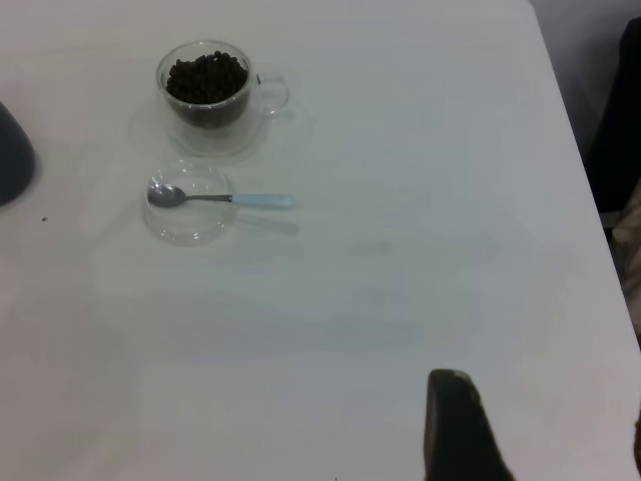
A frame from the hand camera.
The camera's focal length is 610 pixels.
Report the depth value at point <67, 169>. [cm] 58.8 cm
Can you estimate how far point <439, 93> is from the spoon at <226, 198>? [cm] 25.6 cm
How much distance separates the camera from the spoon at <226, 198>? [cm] 57.1 cm
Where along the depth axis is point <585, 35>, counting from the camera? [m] 0.861 m
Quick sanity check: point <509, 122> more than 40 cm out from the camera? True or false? True
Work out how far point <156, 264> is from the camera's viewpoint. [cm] 53.4 cm
